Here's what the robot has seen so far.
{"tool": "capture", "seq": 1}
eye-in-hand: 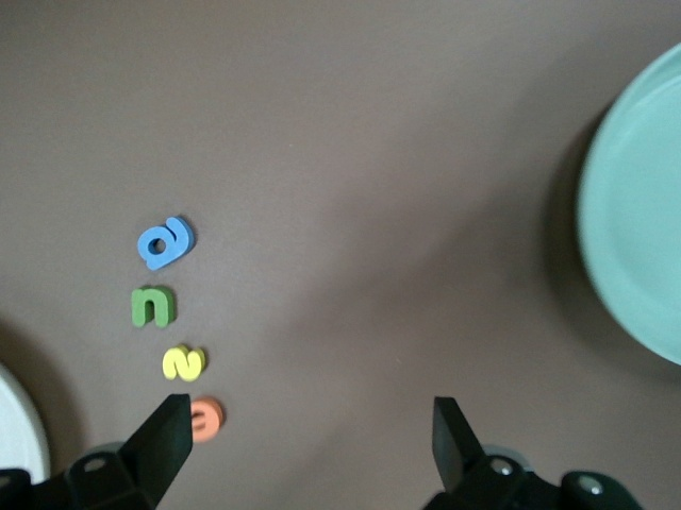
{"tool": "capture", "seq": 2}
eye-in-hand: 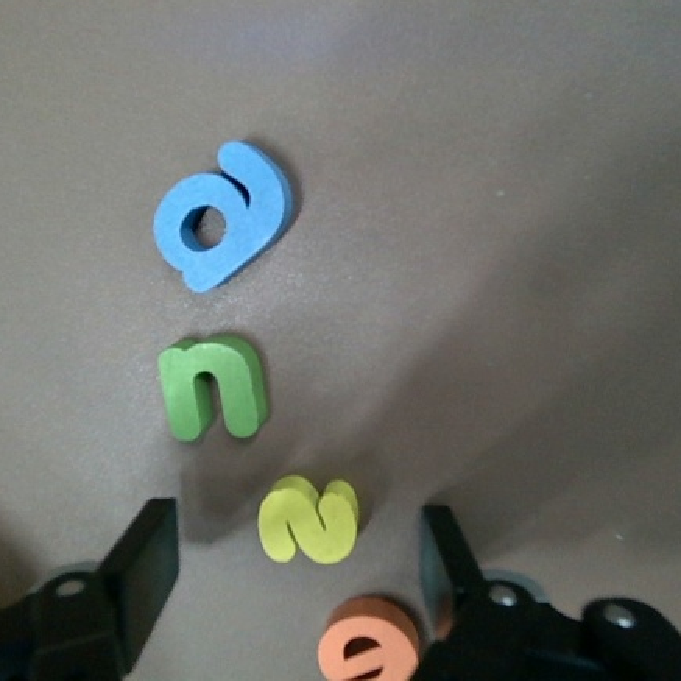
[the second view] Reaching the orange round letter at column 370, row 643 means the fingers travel 1.8 cm right, 2.4 cm down and 1.4 cm back.
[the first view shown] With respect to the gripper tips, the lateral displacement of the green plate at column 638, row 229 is 19.0 cm right.
